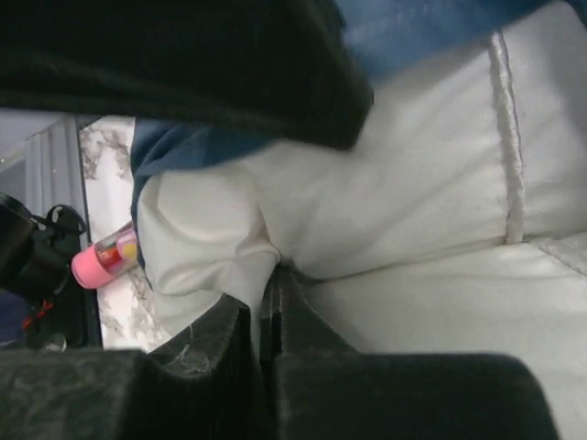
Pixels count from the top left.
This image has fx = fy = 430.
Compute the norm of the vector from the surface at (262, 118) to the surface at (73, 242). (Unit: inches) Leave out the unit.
19.8
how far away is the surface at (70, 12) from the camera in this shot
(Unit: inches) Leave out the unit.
2.8
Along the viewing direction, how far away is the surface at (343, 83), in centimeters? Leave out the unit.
7.8
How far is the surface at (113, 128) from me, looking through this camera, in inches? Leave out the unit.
23.9
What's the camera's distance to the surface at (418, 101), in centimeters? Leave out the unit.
15.1
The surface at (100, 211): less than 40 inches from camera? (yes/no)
Yes
